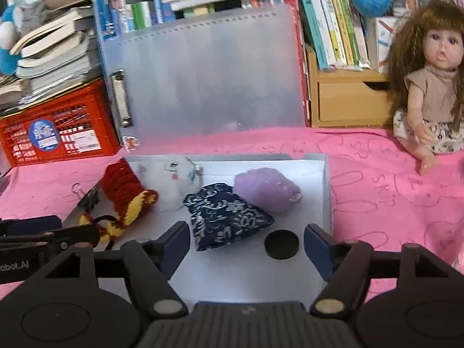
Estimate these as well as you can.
With a barrier placed midway between the purple plush ball and the doll, which side of it in the image, left or right, would the arm reach to grab the purple plush ball?
Answer: left
If you cropped rows off the bottom of the photo one at a time, which of the purple plush ball or the doll would disappear first?
Answer: the purple plush ball
Scanning the photo from left to right, which object comes up first: the doll or the purple plush ball?
Answer: the purple plush ball
